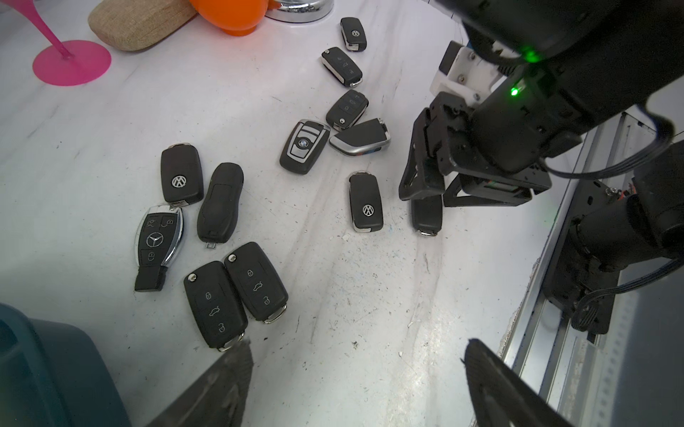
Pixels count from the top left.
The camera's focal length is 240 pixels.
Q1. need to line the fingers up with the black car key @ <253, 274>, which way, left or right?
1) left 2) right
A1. 1) left

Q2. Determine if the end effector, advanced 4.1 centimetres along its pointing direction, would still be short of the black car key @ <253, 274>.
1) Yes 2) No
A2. 1) Yes

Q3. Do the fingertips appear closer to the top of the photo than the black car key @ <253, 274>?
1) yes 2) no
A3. 2) no

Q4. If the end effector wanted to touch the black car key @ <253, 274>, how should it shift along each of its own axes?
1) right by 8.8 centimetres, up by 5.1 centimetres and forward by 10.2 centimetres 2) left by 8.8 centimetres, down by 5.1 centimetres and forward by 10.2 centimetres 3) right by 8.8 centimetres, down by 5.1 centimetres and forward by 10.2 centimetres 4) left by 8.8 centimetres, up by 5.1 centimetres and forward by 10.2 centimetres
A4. 2) left by 8.8 centimetres, down by 5.1 centimetres and forward by 10.2 centimetres

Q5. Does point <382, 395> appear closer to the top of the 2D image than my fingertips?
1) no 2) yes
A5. 1) no

